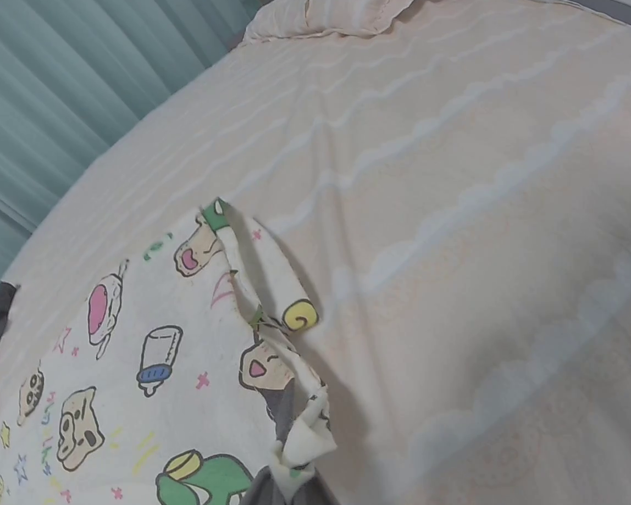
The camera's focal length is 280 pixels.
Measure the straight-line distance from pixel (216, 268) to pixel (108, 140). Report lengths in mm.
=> 1533 mm.
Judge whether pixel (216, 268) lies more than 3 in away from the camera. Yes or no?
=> Yes.
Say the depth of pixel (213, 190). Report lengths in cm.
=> 25.7 cm.
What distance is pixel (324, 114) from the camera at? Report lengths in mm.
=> 262 mm.
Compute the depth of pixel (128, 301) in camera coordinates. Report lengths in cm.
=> 14.1 cm.
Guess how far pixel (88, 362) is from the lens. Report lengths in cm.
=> 12.3 cm.
